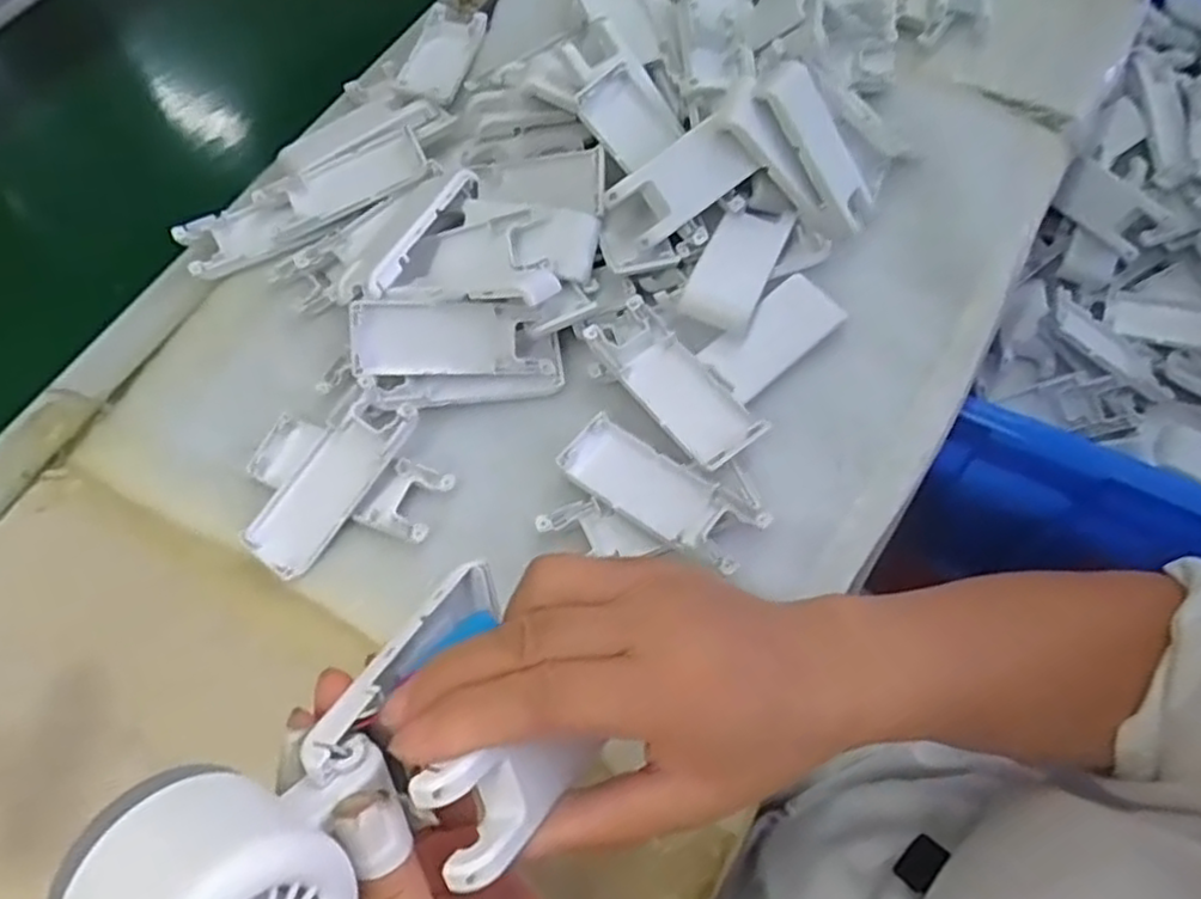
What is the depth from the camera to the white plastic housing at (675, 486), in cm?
40.4
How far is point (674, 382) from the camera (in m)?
0.425
